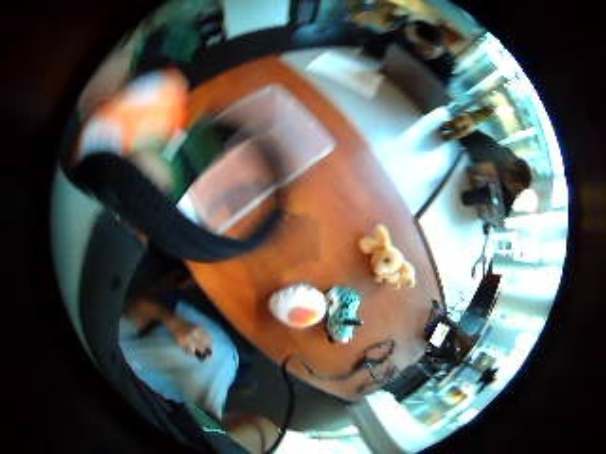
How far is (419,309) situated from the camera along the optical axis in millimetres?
386

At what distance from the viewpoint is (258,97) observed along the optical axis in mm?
229

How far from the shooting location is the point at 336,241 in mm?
346

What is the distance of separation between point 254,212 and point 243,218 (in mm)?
31

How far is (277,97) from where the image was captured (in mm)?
245

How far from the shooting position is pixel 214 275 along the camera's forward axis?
0.995ft

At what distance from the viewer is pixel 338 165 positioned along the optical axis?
1.166 ft

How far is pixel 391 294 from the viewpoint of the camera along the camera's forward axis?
36.7 cm

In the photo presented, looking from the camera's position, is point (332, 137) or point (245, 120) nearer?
point (245, 120)

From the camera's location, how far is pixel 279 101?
24.9 cm

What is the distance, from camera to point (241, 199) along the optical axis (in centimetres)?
31.5

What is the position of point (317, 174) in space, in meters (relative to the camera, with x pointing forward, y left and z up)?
(0.346, -0.024, 0.109)

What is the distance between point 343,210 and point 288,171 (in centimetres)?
16.8

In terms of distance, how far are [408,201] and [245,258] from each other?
49.1cm

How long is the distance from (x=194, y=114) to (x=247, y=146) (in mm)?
239

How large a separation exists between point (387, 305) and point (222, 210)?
53.9cm

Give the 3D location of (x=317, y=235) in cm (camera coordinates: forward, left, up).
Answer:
(34.0, -2.3, -4.0)

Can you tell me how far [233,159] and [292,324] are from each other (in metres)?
0.409

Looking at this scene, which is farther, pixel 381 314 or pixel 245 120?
pixel 381 314

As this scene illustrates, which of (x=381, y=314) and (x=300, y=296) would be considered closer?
(x=300, y=296)

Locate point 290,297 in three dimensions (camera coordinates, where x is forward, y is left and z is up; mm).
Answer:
(265, 34, -161)
